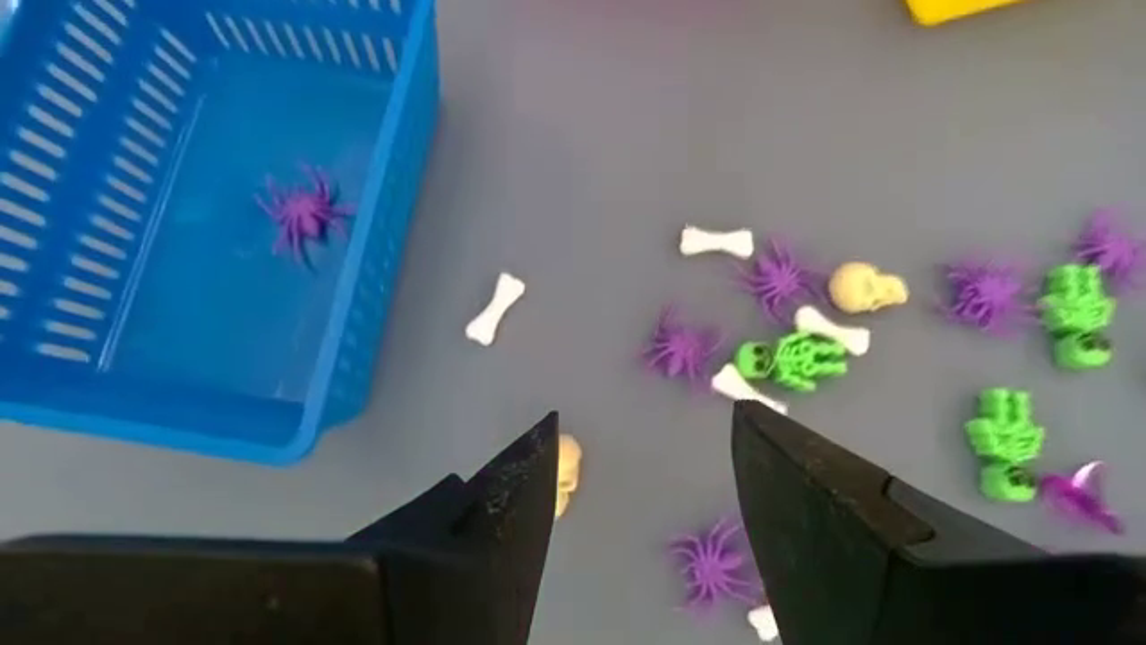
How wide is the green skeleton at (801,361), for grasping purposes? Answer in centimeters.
1.8cm.
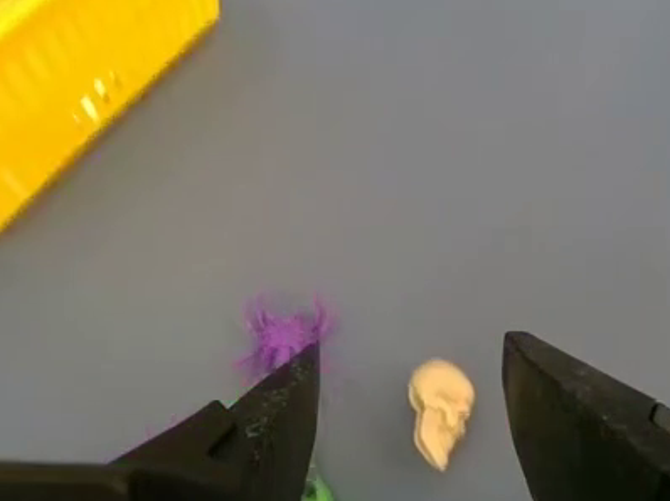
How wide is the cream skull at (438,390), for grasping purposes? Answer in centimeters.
1.4cm.
